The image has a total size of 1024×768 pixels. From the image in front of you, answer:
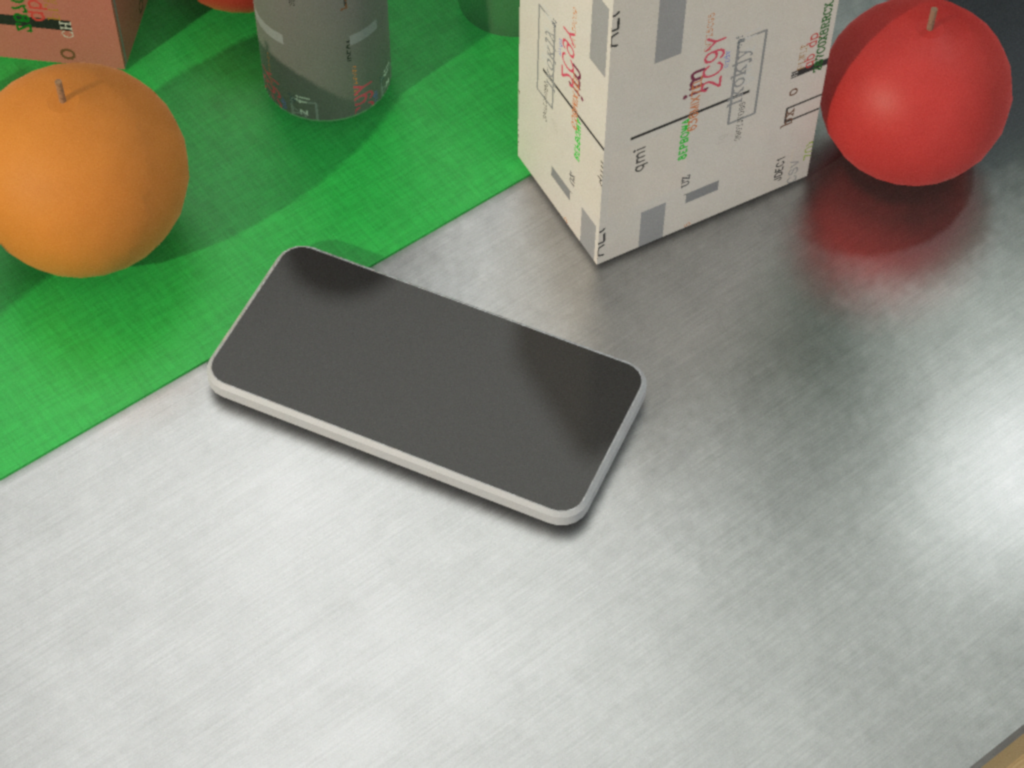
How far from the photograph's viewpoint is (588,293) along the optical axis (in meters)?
0.812

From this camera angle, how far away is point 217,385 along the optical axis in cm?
77.5

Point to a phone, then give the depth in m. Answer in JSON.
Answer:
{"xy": [430, 383], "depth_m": 0.774}

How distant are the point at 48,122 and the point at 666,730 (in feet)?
1.016

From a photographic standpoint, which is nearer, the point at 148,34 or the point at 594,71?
the point at 594,71

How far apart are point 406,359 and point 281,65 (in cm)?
14.1

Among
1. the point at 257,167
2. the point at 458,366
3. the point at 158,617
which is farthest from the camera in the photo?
the point at 257,167

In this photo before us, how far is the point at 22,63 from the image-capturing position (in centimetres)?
87.9

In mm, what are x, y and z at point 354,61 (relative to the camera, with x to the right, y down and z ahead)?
(-63, -128, 833)

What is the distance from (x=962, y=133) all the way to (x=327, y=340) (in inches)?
9.99

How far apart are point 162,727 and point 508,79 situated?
319mm

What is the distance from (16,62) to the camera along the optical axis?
34.63 inches

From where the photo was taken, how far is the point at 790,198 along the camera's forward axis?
841mm

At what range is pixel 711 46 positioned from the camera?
0.749m

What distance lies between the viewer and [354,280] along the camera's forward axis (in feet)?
2.632

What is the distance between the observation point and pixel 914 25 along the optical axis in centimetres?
80.1

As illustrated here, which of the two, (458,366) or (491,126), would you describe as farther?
(491,126)

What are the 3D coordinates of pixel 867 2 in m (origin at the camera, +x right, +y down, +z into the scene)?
(0.154, -0.165, 0.906)
